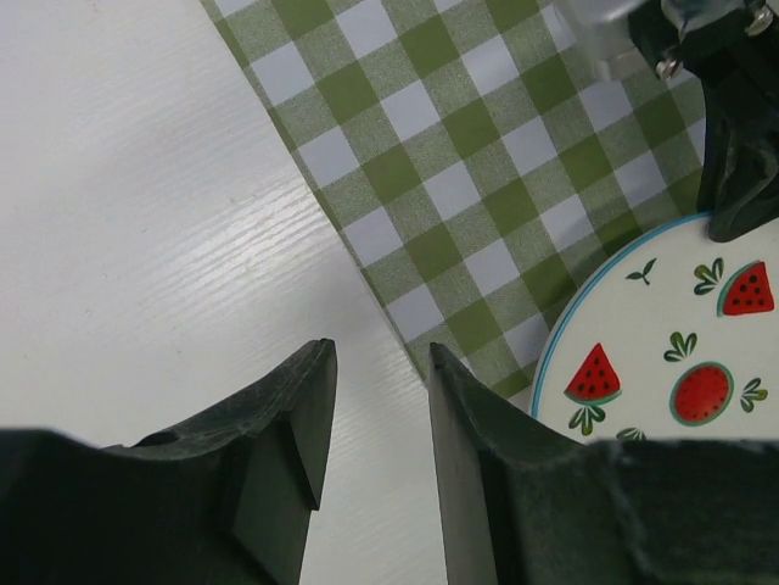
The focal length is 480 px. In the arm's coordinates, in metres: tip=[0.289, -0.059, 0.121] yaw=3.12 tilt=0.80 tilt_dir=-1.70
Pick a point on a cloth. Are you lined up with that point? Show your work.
Cloth: pixel (450, 128)
Where the gripper would land, going straight down: (368, 305)
Error right in the image ≈ 0.045 m
Error up in the image ≈ 0.096 m
Image right, in the arm's axes = (cos(yaw), sin(yaw)) = (cos(3.12), sin(3.12)) = (-1.000, 0.022)
Image up, in the arm's axes = (-sin(yaw), cos(yaw)) = (-0.022, -1.000)
Move = error right · image right + error up · image up = 0.045 · (-1.000, 0.022) + 0.096 · (-0.022, -1.000) = (-0.047, -0.095) m
Goal = tip + move = (0.289, -0.059) + (-0.047, -0.095) = (0.242, -0.154) m
Distance to move = √((-0.047)² + (-0.095)²) = 0.106 m
Lined up (within 0.02 m)? 0.106 ≥ 0.02, so no
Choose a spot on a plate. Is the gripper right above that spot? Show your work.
Plate: pixel (661, 350)
Where the gripper would land, going straight down: (368, 305)
Error right in the image ≈ 0.163 m
Error up in the image ≈ -0.024 m
Image right, in the arm's axes = (cos(yaw), sin(yaw)) = (cos(3.12), sin(3.12)) = (-1.000, 0.022)
Image up, in the arm's axes = (-sin(yaw), cos(yaw)) = (-0.022, -1.000)
Move = error right · image right + error up · image up = 0.163 · (-1.000, 0.022) + (-0.024) · (-0.022, -1.000) = (-0.162, 0.028) m
Goal = tip + move = (0.289, -0.059) + (-0.162, 0.028) = (0.127, -0.031) m
Distance to move = √((-0.162)² + 0.028²) = 0.164 m
Lined up (within 0.02 m)? 0.164 ≥ 0.02, so no
